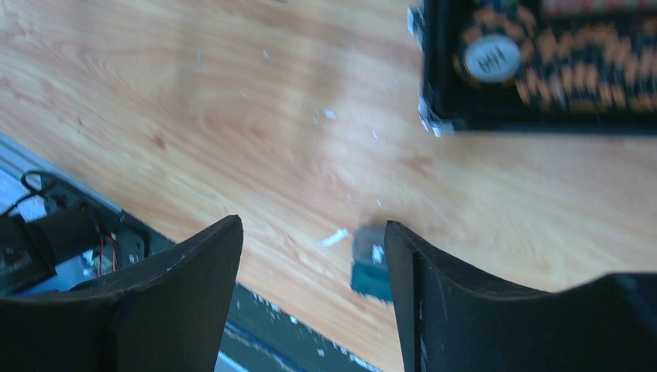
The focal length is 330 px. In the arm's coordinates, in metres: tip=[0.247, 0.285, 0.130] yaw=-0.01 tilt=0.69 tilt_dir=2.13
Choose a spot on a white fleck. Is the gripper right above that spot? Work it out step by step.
White fleck: pixel (341, 234)
Where the gripper would land: (381, 164)
Offset right in the picture ≈ -0.032 m
Offset up in the picture ≈ -0.065 m
Picture right, in the arm's axes = (cos(yaw), sin(yaw)) = (cos(-0.01), sin(-0.01)) = (1.000, -0.010)
Picture up, in the arm's axes = (-sin(yaw), cos(yaw)) = (0.010, 1.000)
Move = offset right * picture right + offset up * picture up = -0.032 * (1.000, -0.010) + (-0.065) * (0.010, 1.000) = (-0.033, -0.065) m
Goal = tip + move = (0.247, 0.285) + (-0.033, -0.065) = (0.214, 0.220) m
Length of the move = sqrt((-0.033)^2 + (-0.065)^2) = 0.073 m
Lined up (within 0.02 m)? 0.073 >= 0.02, so no
